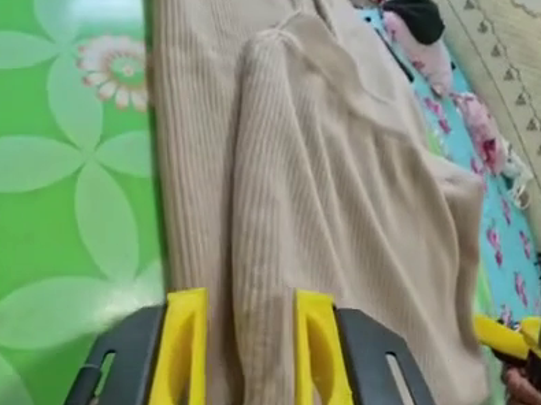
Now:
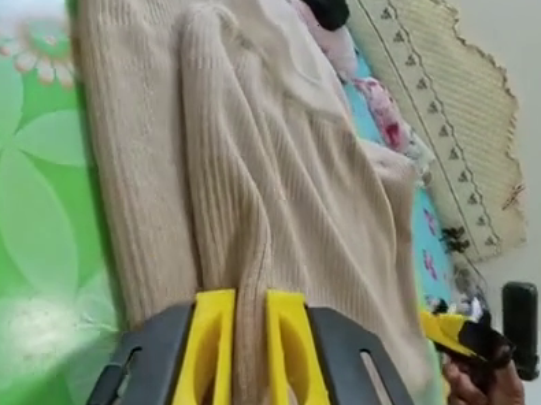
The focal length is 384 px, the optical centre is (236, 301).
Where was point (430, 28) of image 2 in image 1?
[528, 42]
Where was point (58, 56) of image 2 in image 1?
[134, 85]
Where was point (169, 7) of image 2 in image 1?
[237, 35]
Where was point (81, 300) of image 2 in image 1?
[137, 284]
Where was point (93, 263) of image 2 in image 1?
[151, 256]
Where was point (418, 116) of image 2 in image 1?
[516, 133]
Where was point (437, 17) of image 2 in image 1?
[534, 30]
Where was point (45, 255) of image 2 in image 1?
[112, 246]
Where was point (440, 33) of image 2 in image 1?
[537, 47]
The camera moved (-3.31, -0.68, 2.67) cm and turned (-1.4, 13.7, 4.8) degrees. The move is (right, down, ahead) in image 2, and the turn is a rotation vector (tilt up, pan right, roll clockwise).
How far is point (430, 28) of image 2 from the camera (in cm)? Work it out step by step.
Same point in image 1: (528, 42)
Lens distortion: too large to triangulate
Depth by eye ≈ 195.9 cm
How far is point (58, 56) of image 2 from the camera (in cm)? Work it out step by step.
Same point in image 1: (134, 85)
Lens distortion: too large to triangulate
Depth by eye ≈ 16.4 cm
